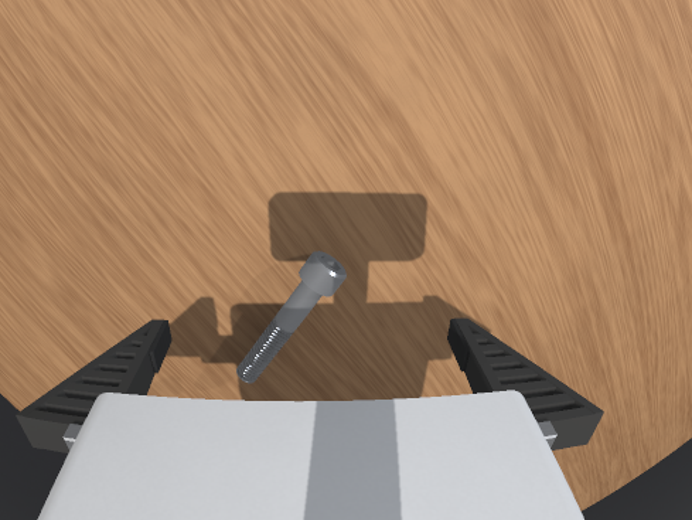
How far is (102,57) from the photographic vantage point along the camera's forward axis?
153mm

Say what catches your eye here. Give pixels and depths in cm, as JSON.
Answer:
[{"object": "bolt", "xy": [293, 312], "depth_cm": 19.7}]

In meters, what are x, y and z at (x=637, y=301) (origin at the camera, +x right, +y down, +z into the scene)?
(0.184, 0.026, 0.236)

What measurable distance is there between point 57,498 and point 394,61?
0.587 ft

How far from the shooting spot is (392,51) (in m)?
0.17

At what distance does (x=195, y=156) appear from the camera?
0.581 feet

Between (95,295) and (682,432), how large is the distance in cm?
49.2

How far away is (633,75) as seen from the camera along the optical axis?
6.93 inches

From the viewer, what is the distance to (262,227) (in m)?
0.19

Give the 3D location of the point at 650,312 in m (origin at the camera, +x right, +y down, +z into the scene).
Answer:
(0.200, 0.034, 0.241)

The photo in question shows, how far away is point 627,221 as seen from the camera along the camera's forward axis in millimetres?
211

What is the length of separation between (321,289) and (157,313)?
0.290ft

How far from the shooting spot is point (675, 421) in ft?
1.00

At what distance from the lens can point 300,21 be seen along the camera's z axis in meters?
0.16

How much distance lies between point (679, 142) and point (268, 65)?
8.73 inches
